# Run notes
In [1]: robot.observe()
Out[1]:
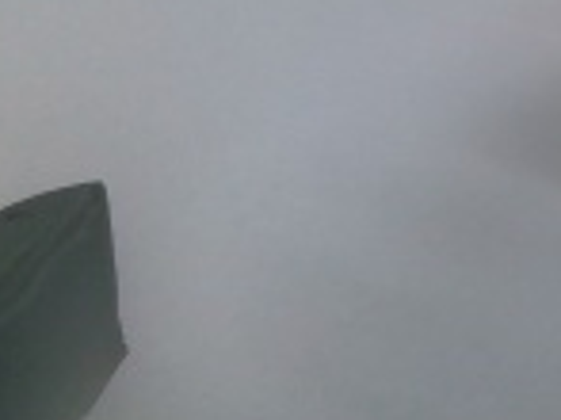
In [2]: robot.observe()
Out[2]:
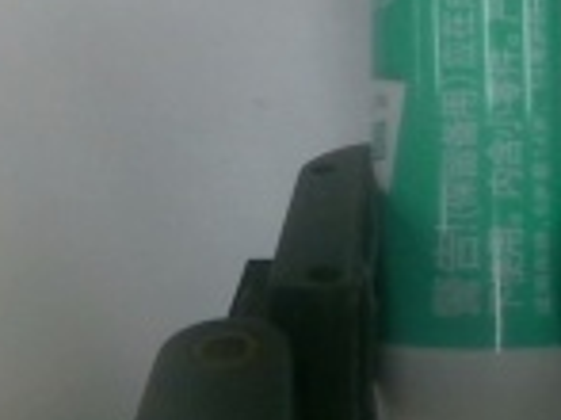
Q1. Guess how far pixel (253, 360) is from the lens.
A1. approx. 6.4 centimetres

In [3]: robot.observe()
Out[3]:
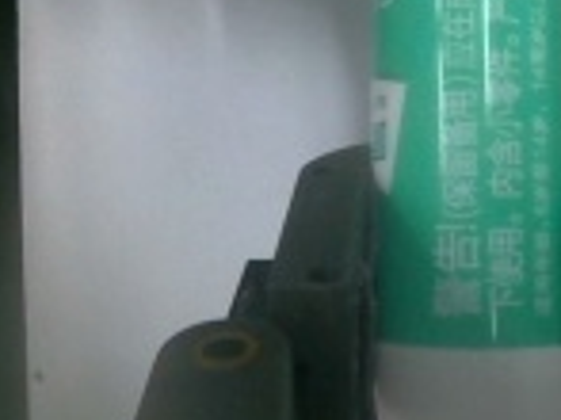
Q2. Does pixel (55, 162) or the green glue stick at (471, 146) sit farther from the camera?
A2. pixel (55, 162)

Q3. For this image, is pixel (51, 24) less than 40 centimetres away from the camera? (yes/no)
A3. yes

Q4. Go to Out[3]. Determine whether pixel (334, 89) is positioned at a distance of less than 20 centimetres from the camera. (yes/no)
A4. yes

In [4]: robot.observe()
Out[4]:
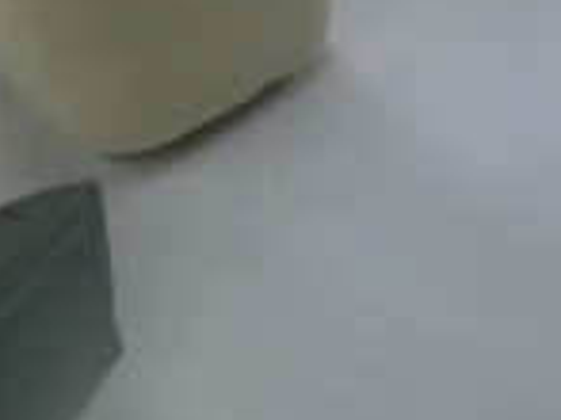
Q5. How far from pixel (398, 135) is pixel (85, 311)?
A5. approx. 13.6 centimetres

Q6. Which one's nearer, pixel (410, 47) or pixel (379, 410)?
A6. pixel (379, 410)

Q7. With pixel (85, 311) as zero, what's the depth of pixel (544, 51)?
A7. approx. 14.0 centimetres

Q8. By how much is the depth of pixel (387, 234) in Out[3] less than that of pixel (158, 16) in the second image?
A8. 8.2 centimetres

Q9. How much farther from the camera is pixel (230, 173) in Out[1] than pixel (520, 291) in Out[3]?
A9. 15.2 centimetres

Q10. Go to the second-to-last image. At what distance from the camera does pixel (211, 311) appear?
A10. approx. 15.5 centimetres

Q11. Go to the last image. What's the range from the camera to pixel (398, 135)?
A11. approx. 21.3 centimetres

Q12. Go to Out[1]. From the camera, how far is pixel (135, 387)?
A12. approx. 18.8 centimetres

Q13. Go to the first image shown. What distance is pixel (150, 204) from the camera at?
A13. approx. 22.4 centimetres

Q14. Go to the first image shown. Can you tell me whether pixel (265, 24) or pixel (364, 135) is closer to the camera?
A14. pixel (364, 135)

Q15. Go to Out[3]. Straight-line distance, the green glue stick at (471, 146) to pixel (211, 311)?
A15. approx. 8.8 centimetres

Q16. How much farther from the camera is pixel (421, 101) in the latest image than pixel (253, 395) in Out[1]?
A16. 3.9 centimetres

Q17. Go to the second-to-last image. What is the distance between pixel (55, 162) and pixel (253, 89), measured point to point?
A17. approx. 4.2 centimetres

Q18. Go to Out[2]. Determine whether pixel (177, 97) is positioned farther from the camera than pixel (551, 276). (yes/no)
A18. yes

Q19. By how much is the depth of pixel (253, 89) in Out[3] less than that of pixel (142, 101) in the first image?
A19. 9.6 centimetres

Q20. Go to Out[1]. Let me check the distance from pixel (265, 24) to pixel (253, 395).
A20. approx. 13.3 centimetres

